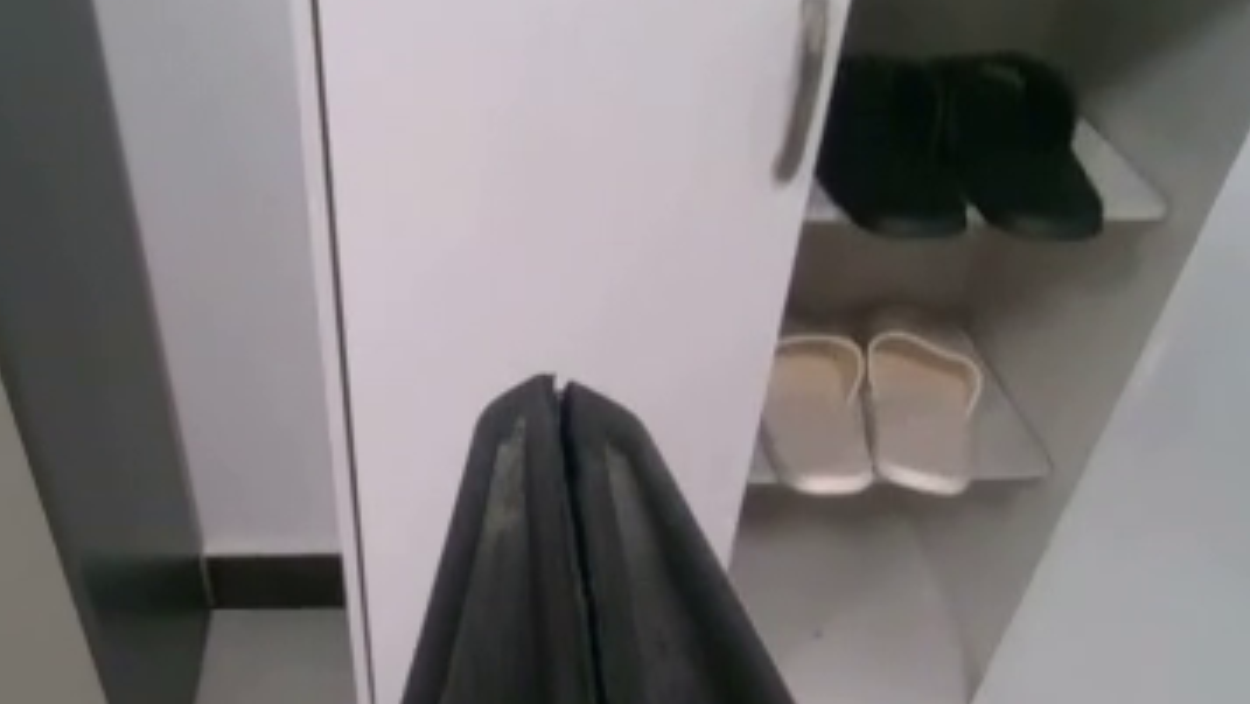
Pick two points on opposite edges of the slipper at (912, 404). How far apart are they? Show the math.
Real size ~ 7.5 cm
Edge pixels: (870, 404), (975, 404)
Size in pixels = 975 - 870 = 105 px
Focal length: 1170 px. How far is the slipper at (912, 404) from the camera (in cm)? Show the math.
Distance from the camera = focal length * real size / size in pixels = 1170 * 7.5 / 105 = 83.6 cm
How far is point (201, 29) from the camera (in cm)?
79.6
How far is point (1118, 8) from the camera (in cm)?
70.3
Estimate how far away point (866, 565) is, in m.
1.004
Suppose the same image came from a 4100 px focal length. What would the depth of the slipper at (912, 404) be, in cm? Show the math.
Distance from the camera = focal length * real size / size in pixels = 4100 * 7.5 / 105 = 292.9 cm
